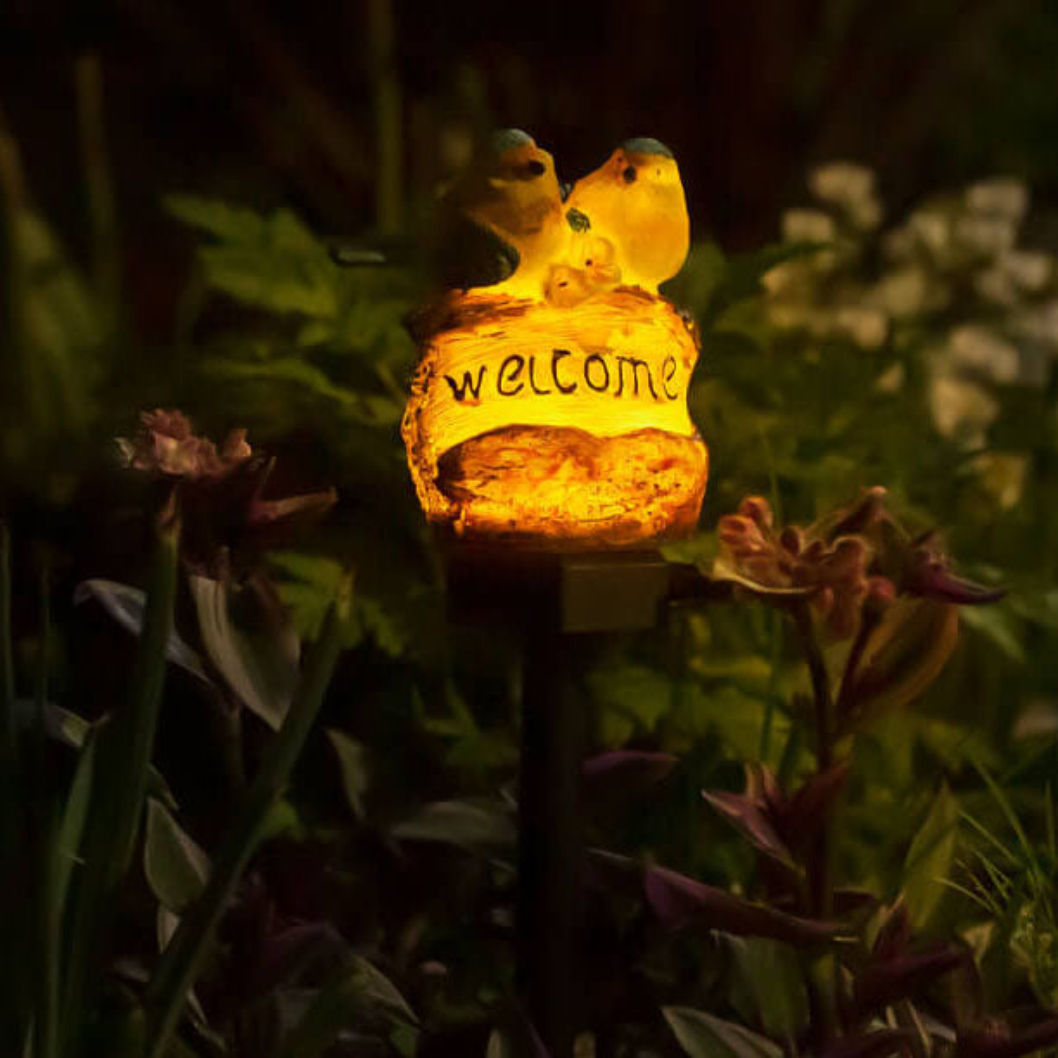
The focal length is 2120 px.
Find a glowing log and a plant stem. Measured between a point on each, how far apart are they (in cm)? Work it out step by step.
Glowing log: pixel (559, 420), depth ≈ 72.7 cm
Plant stem: pixel (822, 844), depth ≈ 75.8 cm
Difference in the image plane ≈ 17.7 cm
Depth difference = 75.8 − 72.7 = 3.1 cm
Straight-line distance = √(difference in the image plane² + depth difference²) = √(17.7² + 3.1²) = 18.0 cm
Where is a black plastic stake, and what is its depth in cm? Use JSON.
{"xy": [552, 737], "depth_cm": 74.4}
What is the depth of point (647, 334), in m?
0.737
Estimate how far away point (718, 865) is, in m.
0.905
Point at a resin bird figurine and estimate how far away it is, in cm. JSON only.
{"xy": [503, 218], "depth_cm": 71.9}
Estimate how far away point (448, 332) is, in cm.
73.8
